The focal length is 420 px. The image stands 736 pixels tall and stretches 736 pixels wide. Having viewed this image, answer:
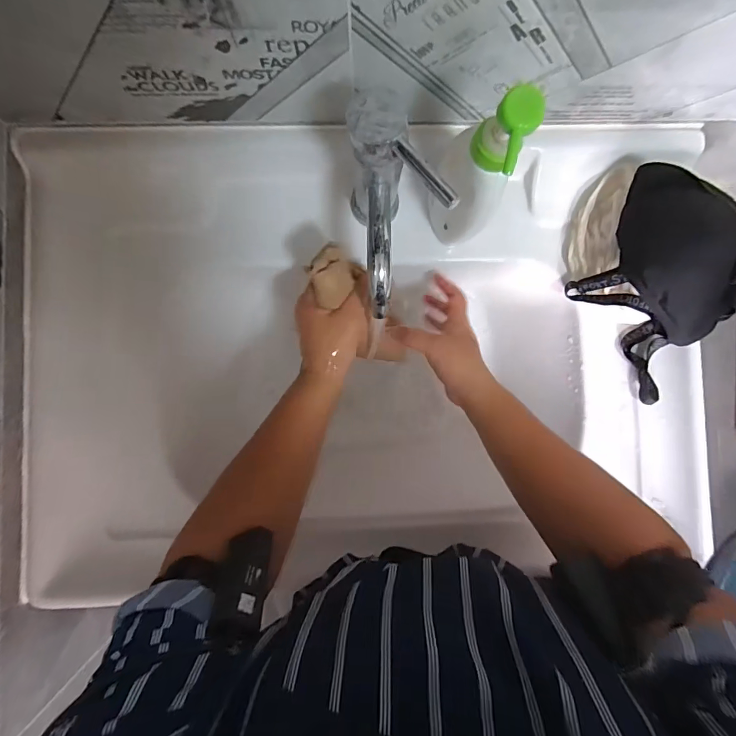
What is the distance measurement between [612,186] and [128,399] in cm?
58.0

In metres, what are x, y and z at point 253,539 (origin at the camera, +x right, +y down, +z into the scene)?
(-0.087, 0.132, 0.337)

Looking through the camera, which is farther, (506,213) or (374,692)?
(506,213)

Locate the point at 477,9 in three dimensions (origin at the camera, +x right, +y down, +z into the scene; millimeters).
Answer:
(78, -252, 283)

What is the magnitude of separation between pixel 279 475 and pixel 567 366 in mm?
352

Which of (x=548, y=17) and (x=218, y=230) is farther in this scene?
(x=218, y=230)

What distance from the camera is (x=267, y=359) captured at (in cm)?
53.8

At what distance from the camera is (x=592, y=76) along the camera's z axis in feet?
1.159

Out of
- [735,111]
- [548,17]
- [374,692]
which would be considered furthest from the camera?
[735,111]

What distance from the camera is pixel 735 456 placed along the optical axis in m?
1.373

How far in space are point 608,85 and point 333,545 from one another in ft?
1.932

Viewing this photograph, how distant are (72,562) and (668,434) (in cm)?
64.9

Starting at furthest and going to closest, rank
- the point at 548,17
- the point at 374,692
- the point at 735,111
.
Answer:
the point at 735,111, the point at 374,692, the point at 548,17

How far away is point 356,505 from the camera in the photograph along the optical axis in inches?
22.50

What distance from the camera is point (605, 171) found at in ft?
1.477

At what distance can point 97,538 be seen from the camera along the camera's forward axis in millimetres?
463

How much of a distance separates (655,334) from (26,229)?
680mm

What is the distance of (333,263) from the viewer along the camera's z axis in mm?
405

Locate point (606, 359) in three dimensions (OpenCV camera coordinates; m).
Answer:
(0.277, -0.011, 0.480)

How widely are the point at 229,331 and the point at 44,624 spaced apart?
352mm

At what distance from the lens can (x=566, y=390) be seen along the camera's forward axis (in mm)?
503

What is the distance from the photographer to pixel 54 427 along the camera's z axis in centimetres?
45.0

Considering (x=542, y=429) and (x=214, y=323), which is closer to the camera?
(x=542, y=429)
